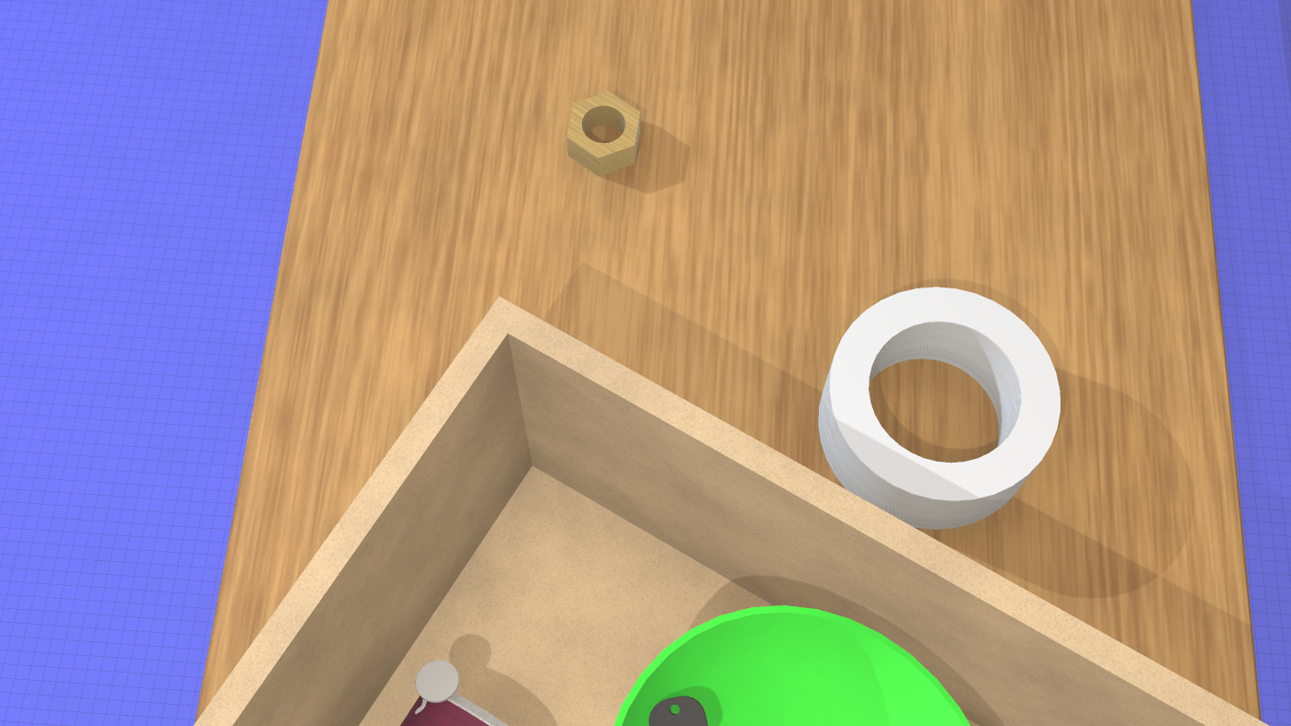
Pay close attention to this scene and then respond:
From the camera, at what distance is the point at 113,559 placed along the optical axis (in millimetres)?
1594

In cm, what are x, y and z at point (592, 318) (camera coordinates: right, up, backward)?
(-2.9, 2.4, -79.9)

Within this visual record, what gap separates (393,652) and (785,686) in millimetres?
192

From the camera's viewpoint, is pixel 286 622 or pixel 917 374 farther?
pixel 917 374

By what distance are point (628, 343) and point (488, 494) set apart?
13.0 centimetres

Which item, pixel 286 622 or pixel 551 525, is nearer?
pixel 286 622

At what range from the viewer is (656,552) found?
74.4 cm

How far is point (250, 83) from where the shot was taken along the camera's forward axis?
183.6cm

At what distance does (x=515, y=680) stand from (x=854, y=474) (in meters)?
0.196

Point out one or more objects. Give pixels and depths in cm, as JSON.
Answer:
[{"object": "coin", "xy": [437, 681], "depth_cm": 65.6}]

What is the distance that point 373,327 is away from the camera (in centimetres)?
79.5

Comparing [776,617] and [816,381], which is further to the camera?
[816,381]

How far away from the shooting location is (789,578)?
2.230 ft

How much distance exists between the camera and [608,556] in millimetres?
743

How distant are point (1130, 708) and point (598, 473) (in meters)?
0.262

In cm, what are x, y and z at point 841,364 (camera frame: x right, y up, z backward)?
(9.8, -0.1, -73.7)

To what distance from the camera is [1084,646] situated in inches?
22.02

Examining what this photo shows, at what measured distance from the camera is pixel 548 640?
0.726 metres
